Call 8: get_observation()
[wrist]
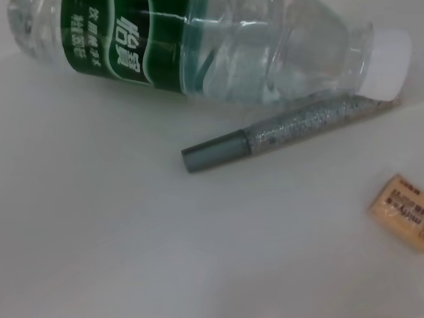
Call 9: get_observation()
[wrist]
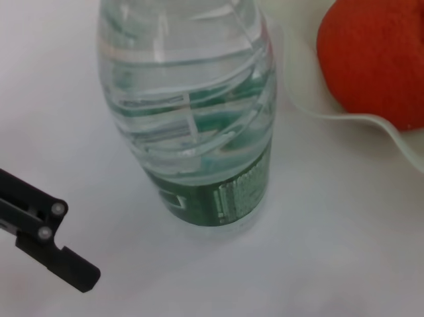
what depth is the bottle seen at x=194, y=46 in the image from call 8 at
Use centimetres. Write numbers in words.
Eighteen centimetres
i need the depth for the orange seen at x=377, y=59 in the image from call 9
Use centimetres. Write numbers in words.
Twenty centimetres
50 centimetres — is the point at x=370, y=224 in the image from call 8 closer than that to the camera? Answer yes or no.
Yes
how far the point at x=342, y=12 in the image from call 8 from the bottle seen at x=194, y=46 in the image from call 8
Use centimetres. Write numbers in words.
Eleven centimetres
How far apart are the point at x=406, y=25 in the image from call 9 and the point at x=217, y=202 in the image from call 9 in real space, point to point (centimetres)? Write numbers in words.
Thirteen centimetres
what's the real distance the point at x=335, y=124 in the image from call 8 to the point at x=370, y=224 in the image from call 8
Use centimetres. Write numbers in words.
Five centimetres
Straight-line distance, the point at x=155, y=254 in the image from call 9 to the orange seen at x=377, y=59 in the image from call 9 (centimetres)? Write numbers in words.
Fifteen centimetres
